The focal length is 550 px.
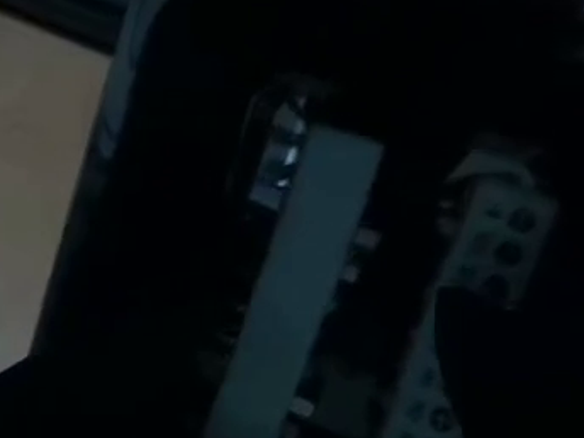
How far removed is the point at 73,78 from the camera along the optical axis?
0.22 metres

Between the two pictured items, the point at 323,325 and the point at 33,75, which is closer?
the point at 323,325

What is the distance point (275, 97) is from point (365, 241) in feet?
0.13

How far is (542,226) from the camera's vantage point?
0.385ft

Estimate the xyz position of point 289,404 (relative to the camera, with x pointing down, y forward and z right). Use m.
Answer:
(0.043, 0.129, -0.001)

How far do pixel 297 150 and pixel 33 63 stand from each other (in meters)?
0.15

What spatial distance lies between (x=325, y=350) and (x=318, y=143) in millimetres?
48

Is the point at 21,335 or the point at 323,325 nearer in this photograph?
the point at 323,325

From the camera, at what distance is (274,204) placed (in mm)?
129

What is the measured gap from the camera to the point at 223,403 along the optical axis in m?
0.13

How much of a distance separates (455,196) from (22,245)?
0.15 meters

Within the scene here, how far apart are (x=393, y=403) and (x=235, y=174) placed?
63 millimetres

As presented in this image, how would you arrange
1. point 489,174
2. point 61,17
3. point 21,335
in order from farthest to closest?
point 61,17 → point 21,335 → point 489,174

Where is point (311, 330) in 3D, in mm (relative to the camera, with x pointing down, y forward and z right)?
(26, 129, 4)

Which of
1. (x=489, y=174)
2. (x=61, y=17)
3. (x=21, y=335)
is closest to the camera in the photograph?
(x=489, y=174)

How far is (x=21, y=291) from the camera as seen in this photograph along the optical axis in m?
0.19

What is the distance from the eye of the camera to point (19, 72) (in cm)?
21.7

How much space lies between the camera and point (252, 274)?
0.13 metres

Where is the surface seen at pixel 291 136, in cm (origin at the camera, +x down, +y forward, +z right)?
(-1.9, 12.7, 0.0)

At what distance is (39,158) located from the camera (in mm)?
205

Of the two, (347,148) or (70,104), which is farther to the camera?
(70,104)

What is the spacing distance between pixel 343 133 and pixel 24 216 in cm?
13.4

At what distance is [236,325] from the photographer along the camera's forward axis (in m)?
0.13
